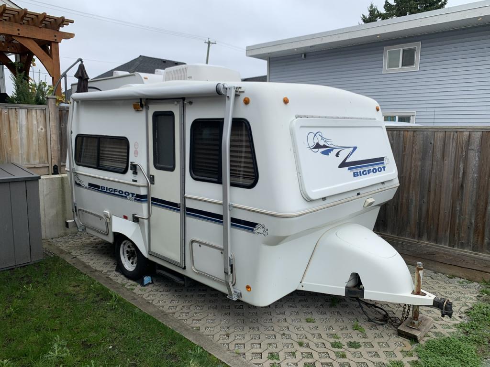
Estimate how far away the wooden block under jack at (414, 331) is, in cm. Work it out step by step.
Edge pixels: (398, 327), (431, 327)
Physical size ≈ 33.2 cm
Apparent size = 431 - 398 = 33 px
Focal length ≈ 380 px
Distance = focal length × physical size / apparent size = 380 × 33.2 / 33 = 382.3 cm
